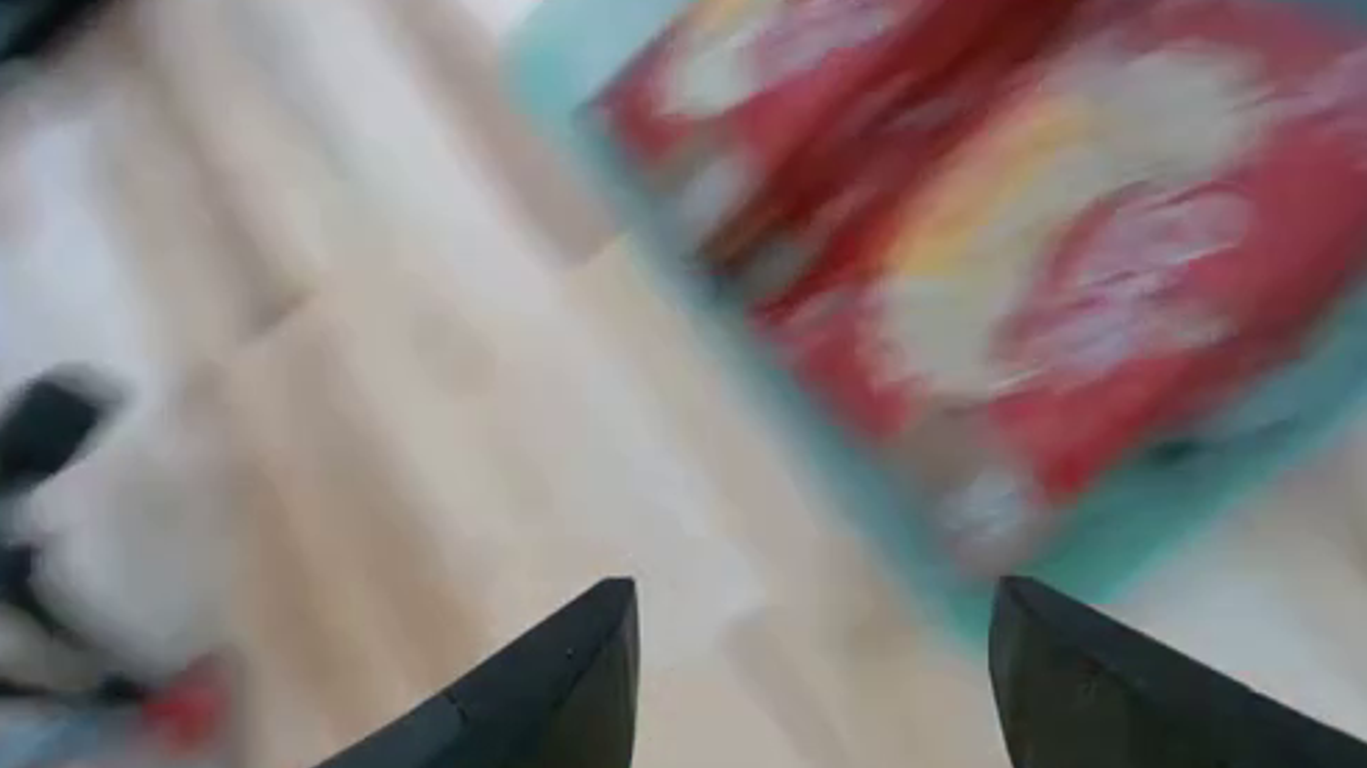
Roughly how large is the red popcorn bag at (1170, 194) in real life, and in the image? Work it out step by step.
Physical size ≈ 13.9 cm
Opposite edges: (888, 456), (1348, 31)
Apparent size = √((1348 − 888)² + (456 − 31)²) = 626 px
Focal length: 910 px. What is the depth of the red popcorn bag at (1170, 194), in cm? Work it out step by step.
Depth = focal length × physical size / apparent size = 910 × 13.9 / 626 = 20.2 cm
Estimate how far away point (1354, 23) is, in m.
0.20
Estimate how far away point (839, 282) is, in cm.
25.6
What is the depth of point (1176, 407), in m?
0.20
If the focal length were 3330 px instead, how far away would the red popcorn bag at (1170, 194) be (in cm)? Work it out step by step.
Depth = focal length × physical size / apparent size = 3330 × 13.9 / 626 = 73.9 cm
